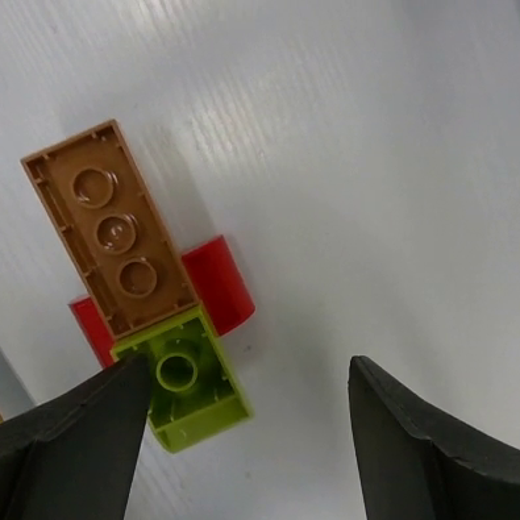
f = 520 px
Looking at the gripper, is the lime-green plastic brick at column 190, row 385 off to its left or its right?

left

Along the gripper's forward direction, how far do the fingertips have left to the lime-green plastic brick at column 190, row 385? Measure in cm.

0.5 cm

